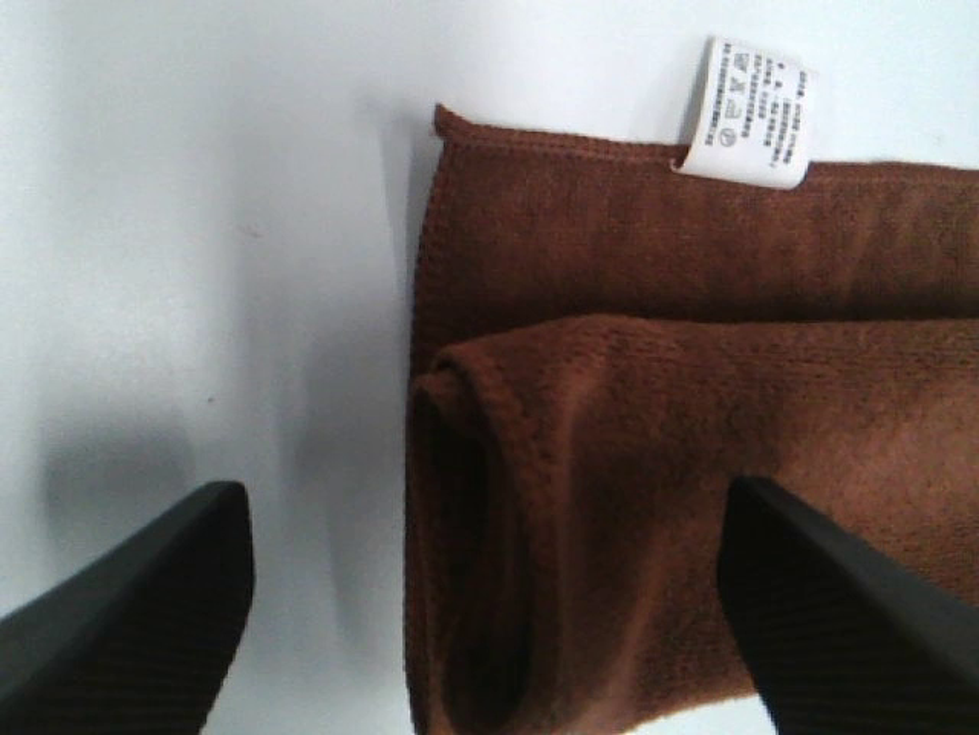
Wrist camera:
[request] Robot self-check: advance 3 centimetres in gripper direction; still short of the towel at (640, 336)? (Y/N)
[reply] N
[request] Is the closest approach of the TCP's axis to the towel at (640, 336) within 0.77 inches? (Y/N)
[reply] N
